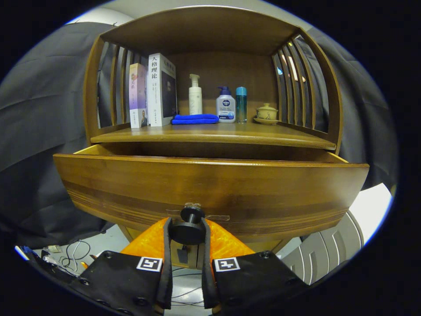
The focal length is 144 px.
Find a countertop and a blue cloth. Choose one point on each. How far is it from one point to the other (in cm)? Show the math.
Countertop: at (212, 134), depth ≈ 23.4 cm
Blue cloth: at (195, 119), depth ≈ 39.1 cm
Gap in the image plane ≈ 9.2 cm
Depth gap = 39.1 - 23.4 = 15.7 cm
Total distance = √(gap in the image plane² + depth gap²) = √(9.2² + 15.7²) = 18.2 cm
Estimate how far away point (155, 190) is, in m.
0.148
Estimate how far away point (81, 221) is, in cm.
65.0
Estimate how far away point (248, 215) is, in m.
0.139
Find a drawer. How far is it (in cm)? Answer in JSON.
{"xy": [212, 188], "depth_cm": 13.4}
